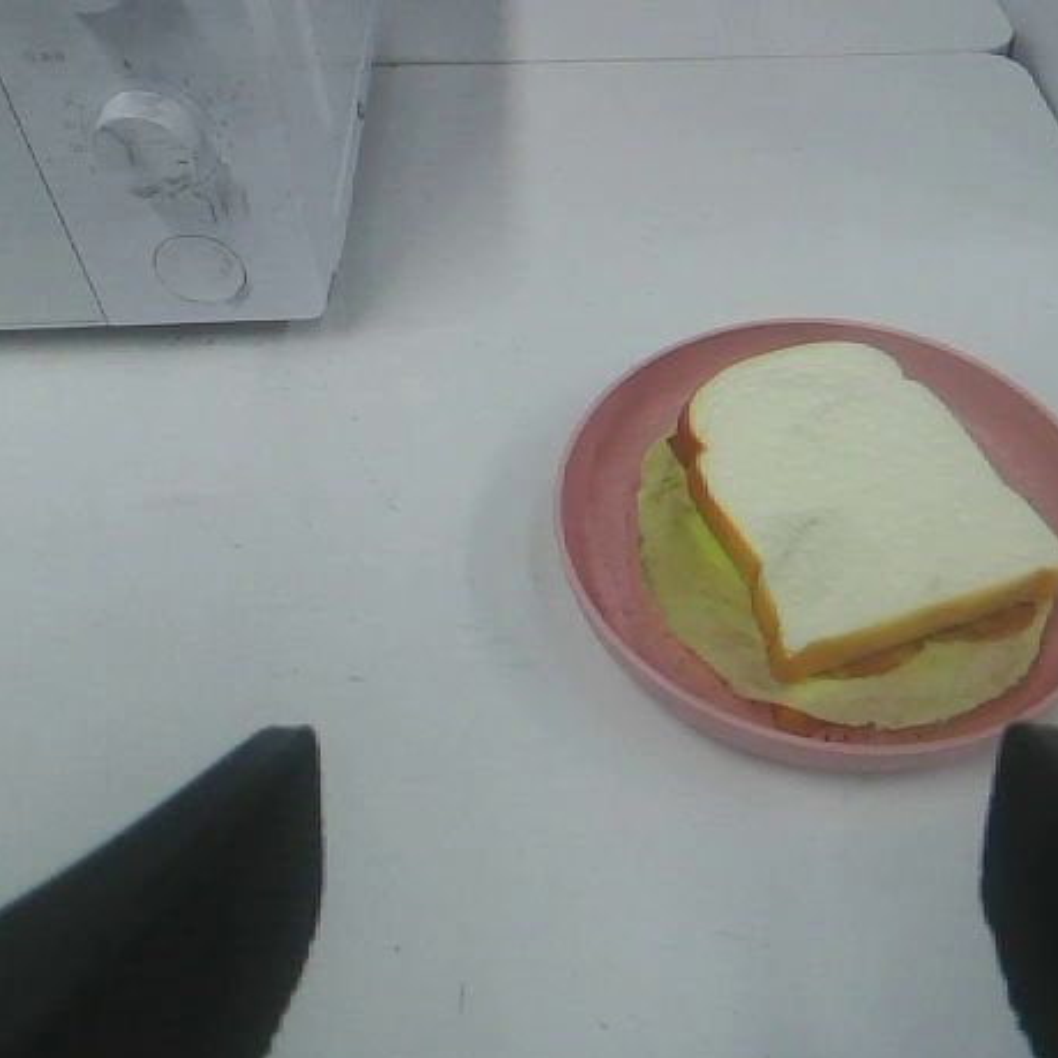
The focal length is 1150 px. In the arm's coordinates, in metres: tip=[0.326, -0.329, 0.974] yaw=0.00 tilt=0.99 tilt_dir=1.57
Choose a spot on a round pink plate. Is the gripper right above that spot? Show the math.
Round pink plate: pixel (614, 441)
Going straight down, the gripper lands: below the image
Offset right in the image ≈ -0.009 m
Offset up in the image ≈ 0.250 m
Image right, in the arm's axes = (cos(yaw), sin(yaw)) = (cos(0.00), sin(0.00)) = (1.000, 0.000)
Image up, in the arm's axes = (-sin(yaw), cos(yaw)) = (0.000, 1.000)
Move = offset right * image right + offset up * image up = -0.009 * (1.000, 0.000) + 0.250 * (0.000, 1.000) = (-0.009, 0.250) m
Goal = tip + move = (0.326, -0.329) + (-0.009, 0.250) = (0.317, -0.079) m
Distance to move = sqrt((-0.009)^2 + 0.250^2) = 0.250 m
Lined up (within 0.02 m)? 0.250 >= 0.02, so no
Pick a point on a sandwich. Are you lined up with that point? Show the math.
Sandwich: pixel (867, 510)
Going straight down, the gripper lands: below the image
Offset right in the image ≈ 0.082 m
Offset up in the image ≈ 0.192 m
Image right, in the arm's axes = (cos(yaw), sin(yaw)) = (cos(0.00), sin(0.00)) = (1.000, 0.000)
Image up, in the arm's axes = (-sin(yaw), cos(yaw)) = (0.000, 1.000)
Move = offset right * image right + offset up * image up = 0.082 * (1.000, 0.000) + 0.192 * (0.000, 1.000) = (0.082, 0.192) m
Goal = tip + move = (0.326, -0.329) + (0.082, 0.192) = (0.408, -0.137) m
Distance to move = sqrt(0.082^2 + 0.192^2) = 0.209 m
Lined up (within 0.02 m)? 0.209 >= 0.02, so no
